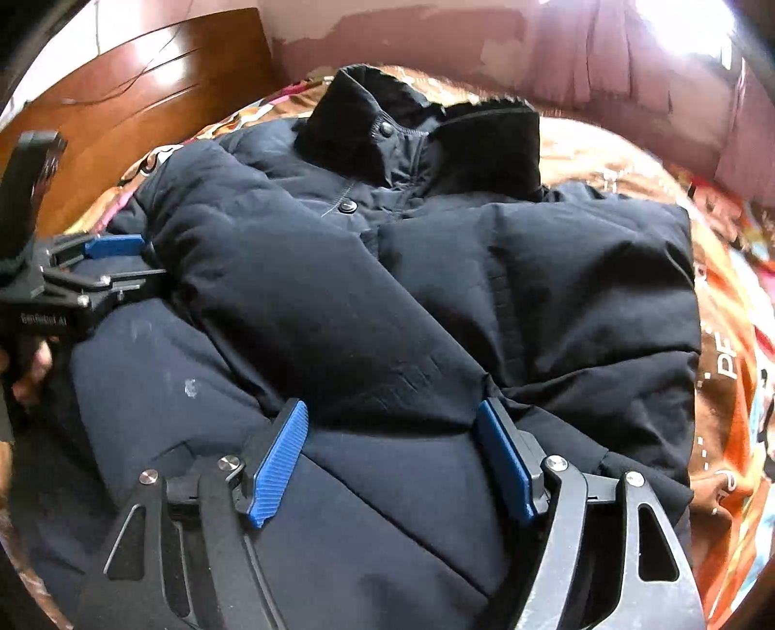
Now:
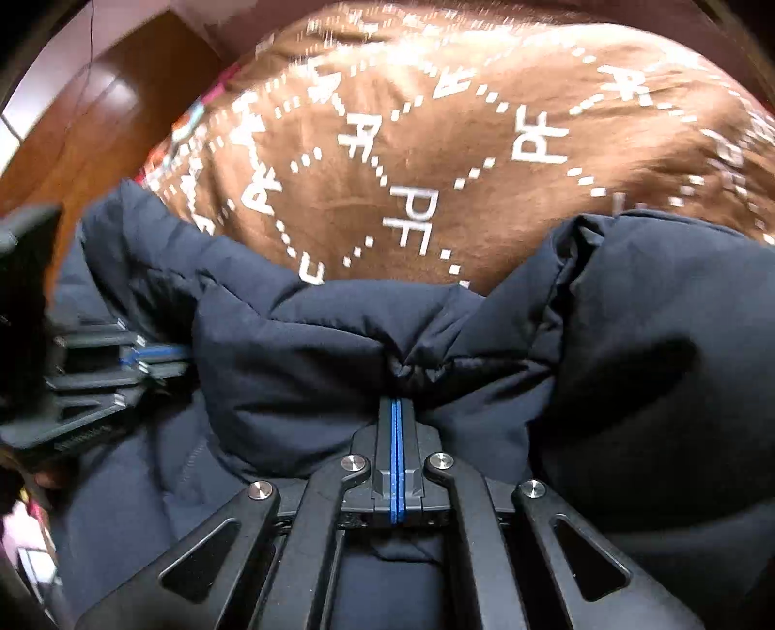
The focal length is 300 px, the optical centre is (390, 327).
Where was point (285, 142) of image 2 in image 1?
hidden
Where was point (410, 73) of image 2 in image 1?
hidden
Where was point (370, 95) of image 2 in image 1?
hidden
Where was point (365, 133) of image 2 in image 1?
hidden
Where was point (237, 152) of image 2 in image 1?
hidden
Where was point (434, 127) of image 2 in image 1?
hidden
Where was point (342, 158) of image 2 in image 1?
hidden
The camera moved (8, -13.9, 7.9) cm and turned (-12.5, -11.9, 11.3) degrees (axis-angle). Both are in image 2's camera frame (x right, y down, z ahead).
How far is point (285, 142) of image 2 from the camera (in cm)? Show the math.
Same point in image 1: hidden, so can't triangulate
Depth by eye ≈ 15.8 cm
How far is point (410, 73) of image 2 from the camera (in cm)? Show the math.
Same point in image 1: hidden, so can't triangulate
Depth by eye ≈ 14.9 cm
